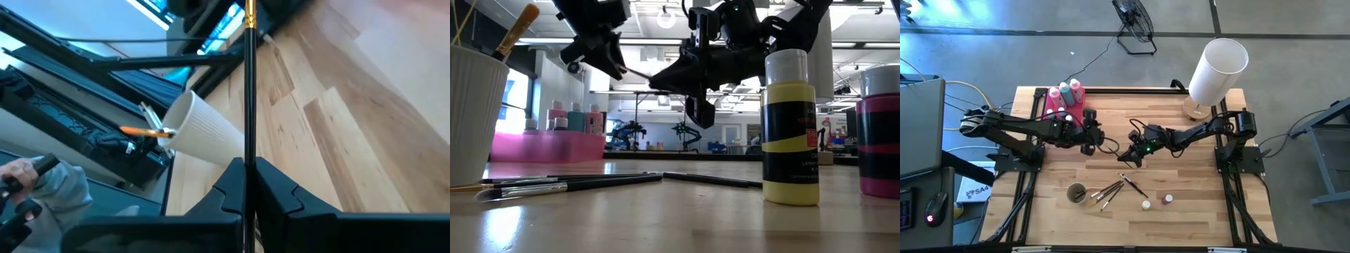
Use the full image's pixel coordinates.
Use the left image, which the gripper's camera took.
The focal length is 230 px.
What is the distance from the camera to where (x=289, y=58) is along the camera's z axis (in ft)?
1.173

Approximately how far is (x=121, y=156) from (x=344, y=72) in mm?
653

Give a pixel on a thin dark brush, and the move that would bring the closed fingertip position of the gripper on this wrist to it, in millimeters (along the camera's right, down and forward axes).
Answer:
(247, 91), offset (-3, -34, -10)

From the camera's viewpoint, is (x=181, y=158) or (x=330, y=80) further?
(x=181, y=158)

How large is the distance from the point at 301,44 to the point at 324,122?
6.21 inches

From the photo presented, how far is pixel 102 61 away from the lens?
1.542ft

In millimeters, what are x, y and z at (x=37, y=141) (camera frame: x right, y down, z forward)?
(-1764, 138, 2076)

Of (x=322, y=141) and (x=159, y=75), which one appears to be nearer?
(x=322, y=141)

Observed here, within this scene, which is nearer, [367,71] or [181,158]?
[367,71]

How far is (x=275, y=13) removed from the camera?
41.8 centimetres

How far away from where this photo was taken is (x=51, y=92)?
224.9 centimetres

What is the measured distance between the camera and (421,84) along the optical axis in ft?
0.630

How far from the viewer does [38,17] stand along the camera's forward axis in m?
2.732

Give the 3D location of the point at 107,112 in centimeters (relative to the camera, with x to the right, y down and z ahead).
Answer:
(-137.0, -16.3, 254.4)

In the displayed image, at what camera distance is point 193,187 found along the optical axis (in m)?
0.393

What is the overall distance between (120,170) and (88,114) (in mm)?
742

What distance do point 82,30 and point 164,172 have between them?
6.961ft

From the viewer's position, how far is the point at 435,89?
182 mm
